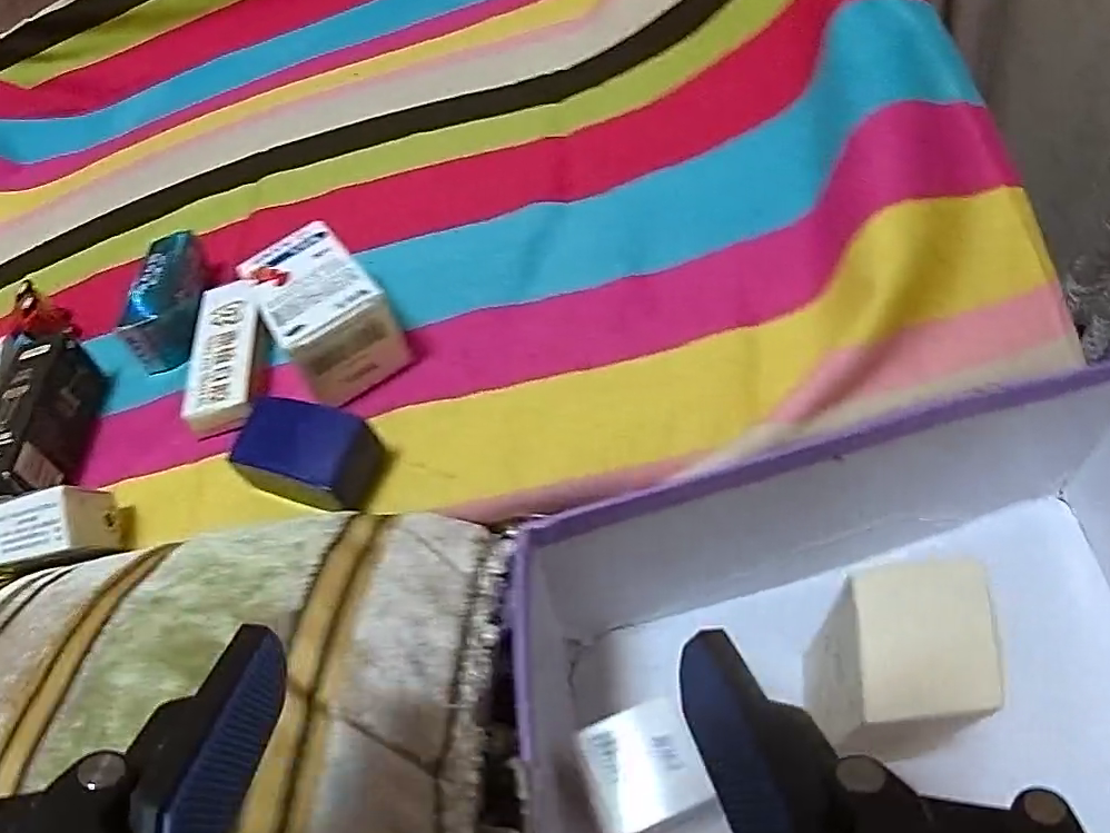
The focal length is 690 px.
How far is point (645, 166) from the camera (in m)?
0.30
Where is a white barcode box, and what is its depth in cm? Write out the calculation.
Pixel: (321, 310)
Edges: (277, 343), (375, 283)
Apparent span = √((375 − 277)² + (343 − 283)²) = 115 px
Real span ≈ 4.1 cm
Distance from the camera = focal length × real span ÷ apparent span = 690 × 4.1 ÷ 115 = 24.6 cm
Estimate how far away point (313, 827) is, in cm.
12.0
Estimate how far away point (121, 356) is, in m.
0.32
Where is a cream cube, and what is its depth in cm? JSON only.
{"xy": [903, 662], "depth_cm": 17.2}
